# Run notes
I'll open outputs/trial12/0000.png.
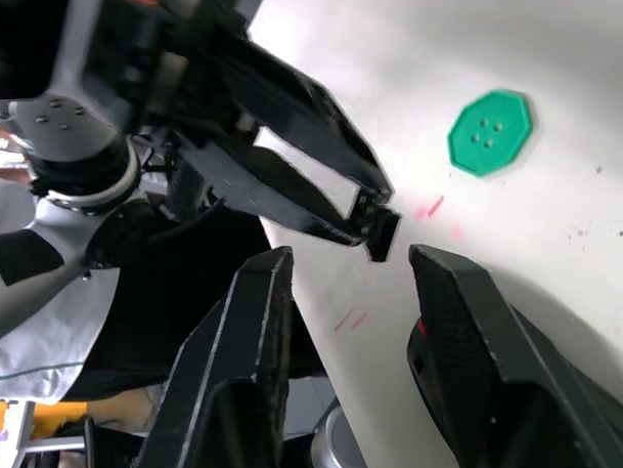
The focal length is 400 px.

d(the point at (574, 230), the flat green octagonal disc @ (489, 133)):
6.8 cm
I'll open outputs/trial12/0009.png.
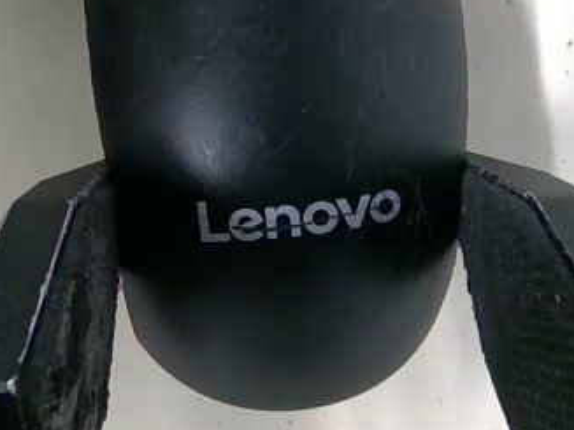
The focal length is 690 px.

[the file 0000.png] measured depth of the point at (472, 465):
6.5 cm
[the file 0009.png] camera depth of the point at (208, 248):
8.6 cm
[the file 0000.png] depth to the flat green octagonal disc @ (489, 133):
20.7 cm
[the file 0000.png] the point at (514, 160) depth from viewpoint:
19.6 cm
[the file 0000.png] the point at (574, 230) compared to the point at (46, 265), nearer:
The point at (574, 230)
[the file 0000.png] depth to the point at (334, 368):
26.5 cm
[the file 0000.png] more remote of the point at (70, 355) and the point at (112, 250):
The point at (70, 355)
